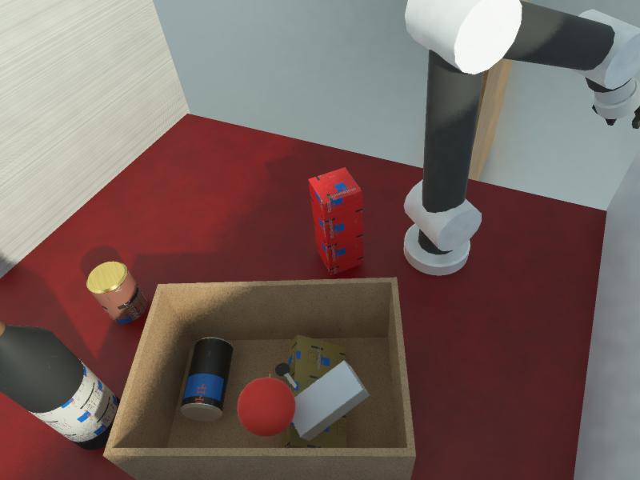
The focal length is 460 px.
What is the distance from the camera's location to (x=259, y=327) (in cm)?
81.0

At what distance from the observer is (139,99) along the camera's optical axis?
1.205 m

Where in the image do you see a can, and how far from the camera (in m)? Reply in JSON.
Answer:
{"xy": [207, 379], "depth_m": 0.729}

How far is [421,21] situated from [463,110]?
137 millimetres

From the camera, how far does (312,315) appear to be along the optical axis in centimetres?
77.6

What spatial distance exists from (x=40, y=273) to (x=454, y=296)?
2.882ft

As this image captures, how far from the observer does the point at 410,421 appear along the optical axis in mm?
560

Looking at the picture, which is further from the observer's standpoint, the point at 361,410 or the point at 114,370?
the point at 114,370

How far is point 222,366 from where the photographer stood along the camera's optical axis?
75.5 cm

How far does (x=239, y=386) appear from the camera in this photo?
785 millimetres

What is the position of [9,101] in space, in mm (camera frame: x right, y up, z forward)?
(-619, 276, 911)

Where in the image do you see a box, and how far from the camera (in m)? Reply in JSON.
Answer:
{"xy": [338, 219], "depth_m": 0.822}

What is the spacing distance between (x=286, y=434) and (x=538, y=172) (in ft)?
6.253

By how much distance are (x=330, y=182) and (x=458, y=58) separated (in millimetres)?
319

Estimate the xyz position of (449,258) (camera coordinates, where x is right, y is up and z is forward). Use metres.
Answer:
(0.252, -0.035, 0.892)

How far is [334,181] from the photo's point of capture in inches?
32.16

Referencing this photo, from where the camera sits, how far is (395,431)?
2.344ft

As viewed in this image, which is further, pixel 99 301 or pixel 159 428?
pixel 99 301
